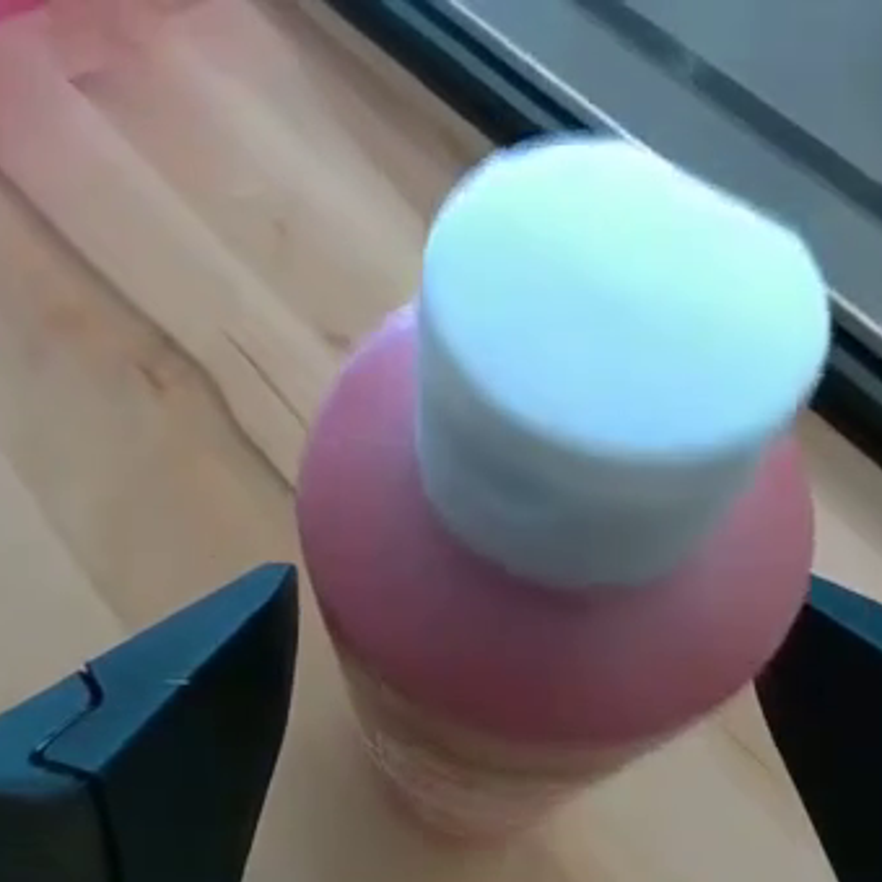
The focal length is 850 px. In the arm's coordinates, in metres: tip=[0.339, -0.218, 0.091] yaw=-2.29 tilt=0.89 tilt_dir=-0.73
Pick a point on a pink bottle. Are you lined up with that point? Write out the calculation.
Pink bottle: pixel (548, 561)
Where the gripper would land if it went straight down: (541, 602)
Offset right in the image ~ -0.004 m
Offset up in the image ~ -0.013 m, ignoring height (the point only appears above the landing spot because of the viewpoint)
Image right, in the arm's axes = (cos(yaw), sin(yaw)) = (cos(-2.29), sin(-2.29)) = (-0.659, -0.752)
Image up, in the arm's axes = (-sin(yaw), cos(yaw)) = (0.752, -0.659)
Move = offset right * image right + offset up * image up = -0.004 * (-0.659, -0.752) + (-0.013) * (0.752, -0.659) = (-0.007, 0.012) m
Target = tip + move = (0.339, -0.218) + (-0.007, 0.012) = (0.332, -0.206) m
Length of the move = sqrt((-0.007)**2 + 0.012**2) = 0.014 m
Lined up (within 0.02 m)? 0.014 < 0.02, so yes
